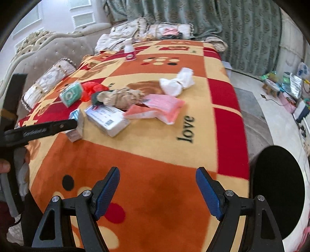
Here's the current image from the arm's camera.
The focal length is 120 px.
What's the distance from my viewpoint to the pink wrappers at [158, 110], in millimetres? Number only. 186
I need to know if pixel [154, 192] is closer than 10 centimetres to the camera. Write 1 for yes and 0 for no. 0
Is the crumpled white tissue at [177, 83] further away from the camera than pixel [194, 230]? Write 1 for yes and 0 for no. 1
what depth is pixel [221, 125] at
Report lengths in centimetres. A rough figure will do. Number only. 18
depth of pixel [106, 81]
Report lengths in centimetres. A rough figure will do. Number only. 35
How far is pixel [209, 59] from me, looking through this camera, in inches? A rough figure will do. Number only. 15
